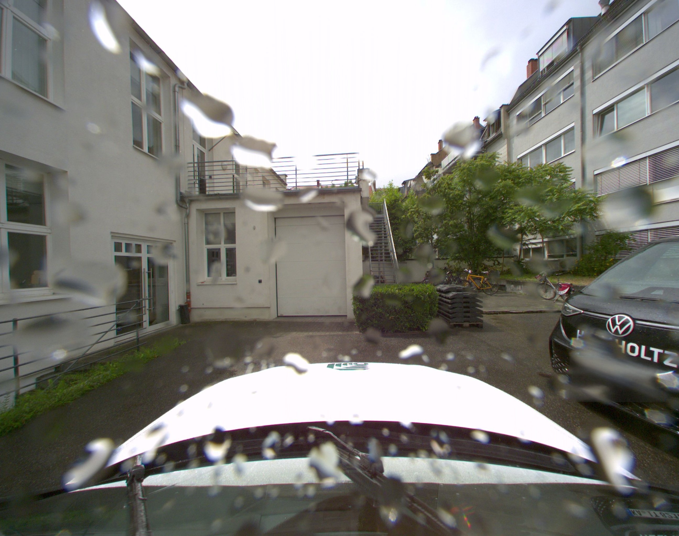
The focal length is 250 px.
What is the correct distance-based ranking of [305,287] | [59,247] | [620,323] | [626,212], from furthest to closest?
[626,212] → [305,287] → [59,247] → [620,323]

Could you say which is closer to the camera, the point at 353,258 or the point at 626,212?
the point at 353,258

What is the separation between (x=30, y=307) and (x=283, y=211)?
6.03 meters

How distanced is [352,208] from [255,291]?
4.03 m

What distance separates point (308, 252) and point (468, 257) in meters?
10.6

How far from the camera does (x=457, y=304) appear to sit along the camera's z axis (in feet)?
20.0

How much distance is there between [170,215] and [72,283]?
3212 mm

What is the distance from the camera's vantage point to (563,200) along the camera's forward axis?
11.2m

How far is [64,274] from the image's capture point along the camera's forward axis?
5.06 meters

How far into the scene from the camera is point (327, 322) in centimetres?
855

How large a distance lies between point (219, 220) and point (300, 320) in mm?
4422

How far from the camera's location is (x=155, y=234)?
7117 millimetres

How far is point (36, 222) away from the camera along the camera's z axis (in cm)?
576

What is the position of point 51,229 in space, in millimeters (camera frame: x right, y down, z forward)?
(-5801, -726, 5032)

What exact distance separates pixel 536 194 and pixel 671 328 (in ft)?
41.0

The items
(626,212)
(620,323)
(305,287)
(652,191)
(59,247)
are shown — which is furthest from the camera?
(626,212)

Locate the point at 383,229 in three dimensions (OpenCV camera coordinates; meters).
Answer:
(2.53, -2.39, 16.53)

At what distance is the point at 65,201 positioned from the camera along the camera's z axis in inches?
200

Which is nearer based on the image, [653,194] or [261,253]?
[261,253]

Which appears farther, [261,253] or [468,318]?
[261,253]

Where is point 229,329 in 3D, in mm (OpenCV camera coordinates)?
(-3526, 1910, 7812)

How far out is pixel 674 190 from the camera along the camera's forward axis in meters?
10.1

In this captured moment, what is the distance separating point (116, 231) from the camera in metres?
5.97
